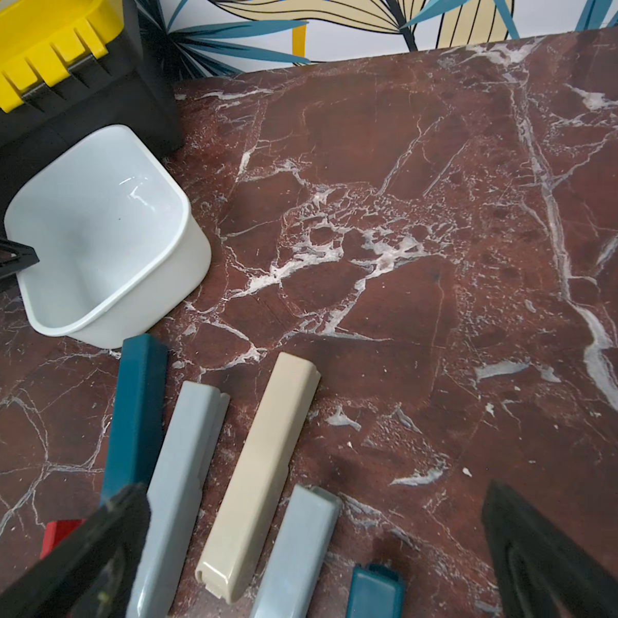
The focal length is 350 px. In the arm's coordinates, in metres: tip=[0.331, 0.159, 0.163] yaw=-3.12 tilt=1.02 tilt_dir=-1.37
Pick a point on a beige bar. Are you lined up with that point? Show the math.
Beige bar: at (229, 556)
Going straight down, the gripper lands at: (378, 517)
Gap right in the picture: about -0.086 m
Gap up in the picture: about -0.020 m
Picture right, in the arm's axes = (cos(yaw), sin(yaw)) = (cos(-3.12), sin(-3.12)) = (-1.000, -0.022)
Picture up, in the arm's axes = (-sin(yaw), cos(yaw)) = (0.022, -1.000)
Move = gap right * picture right + gap up * picture up = -0.086 * (-1.000, -0.022) + (-0.020) * (0.022, -1.000) = (0.086, 0.022) m
New position = tip + move = (0.331, 0.159) + (0.086, 0.022) = (0.417, 0.181) m
Distance to move = sqrt(0.086^2 + 0.022^2) = 0.089 m
Lined up (within 0.02 m)? 0.089 >= 0.02, so no
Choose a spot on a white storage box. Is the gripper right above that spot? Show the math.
White storage box: at (102, 217)
Going straight down, the gripper lands at: (378, 517)
Gap right in the picture: about -0.299 m
Gap up in the picture: about 0.288 m
Picture right, in the arm's axes = (cos(yaw), sin(yaw)) = (cos(-3.12), sin(-3.12)) = (-1.000, -0.022)
Picture up, in the arm's axes = (-sin(yaw), cos(yaw)) = (0.022, -1.000)
Move = gap right * picture right + gap up * picture up = -0.299 * (-1.000, -0.022) + 0.288 * (0.022, -1.000) = (0.305, -0.281) m
New position = tip + move = (0.331, 0.159) + (0.305, -0.281) = (0.636, -0.122) m
Distance to move = sqrt(0.305^2 + (-0.281)^2) = 0.415 m
Lined up (within 0.02 m)? 0.415 >= 0.02, so no
